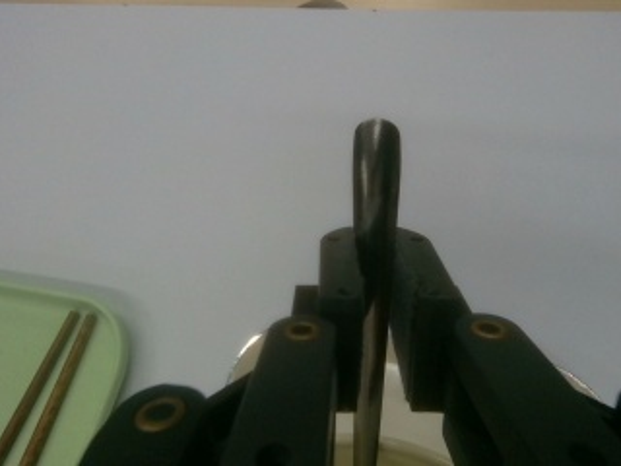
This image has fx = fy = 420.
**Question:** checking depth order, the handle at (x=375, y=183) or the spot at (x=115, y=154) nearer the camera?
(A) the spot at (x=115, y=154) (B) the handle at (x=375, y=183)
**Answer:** (B) the handle at (x=375, y=183)

